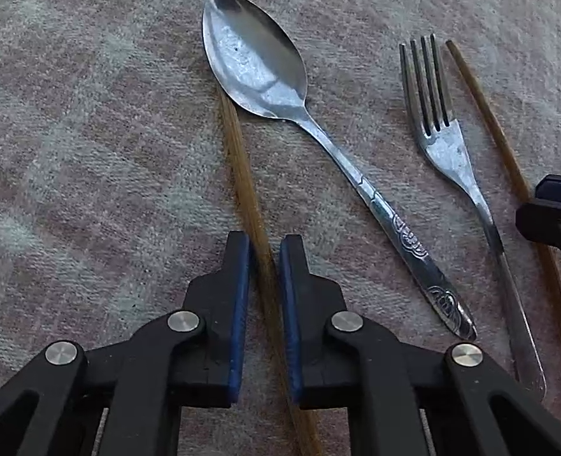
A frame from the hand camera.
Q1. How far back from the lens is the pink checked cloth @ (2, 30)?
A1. That's 0.115 metres.

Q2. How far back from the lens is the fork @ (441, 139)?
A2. That's 0.147 metres.

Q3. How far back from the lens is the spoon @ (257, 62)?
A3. That's 0.129 metres.

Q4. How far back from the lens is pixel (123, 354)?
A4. That's 0.077 metres.

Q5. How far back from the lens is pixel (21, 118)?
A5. That's 0.117 metres.

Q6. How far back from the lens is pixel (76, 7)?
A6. That's 0.123 metres.

